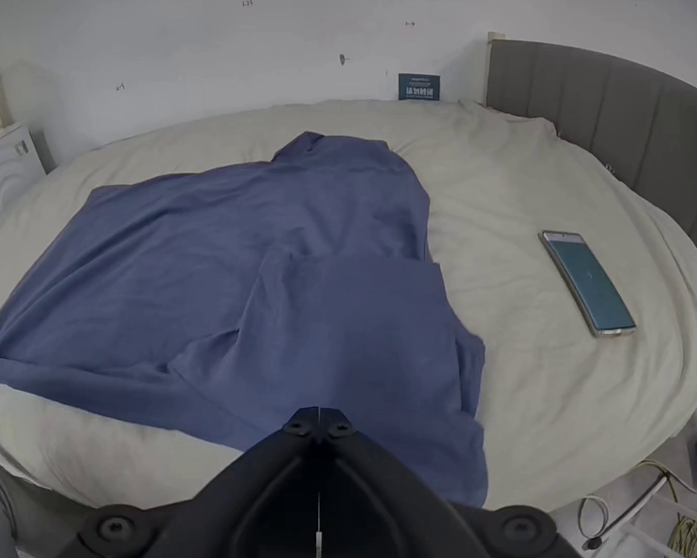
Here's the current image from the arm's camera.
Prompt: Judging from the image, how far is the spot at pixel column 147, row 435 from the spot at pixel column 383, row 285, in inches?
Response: It comes to 9.0 inches.

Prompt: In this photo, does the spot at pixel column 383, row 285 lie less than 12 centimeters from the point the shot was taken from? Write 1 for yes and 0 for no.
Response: 0

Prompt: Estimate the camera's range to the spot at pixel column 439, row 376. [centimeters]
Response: Looks like 19.4 centimeters.

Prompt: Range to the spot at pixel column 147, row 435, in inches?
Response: I'd estimate 6.4 inches.

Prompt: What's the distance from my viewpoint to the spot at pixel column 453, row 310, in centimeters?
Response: The depth is 25.1 centimeters.

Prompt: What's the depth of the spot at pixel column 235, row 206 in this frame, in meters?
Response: The depth is 0.375 meters.

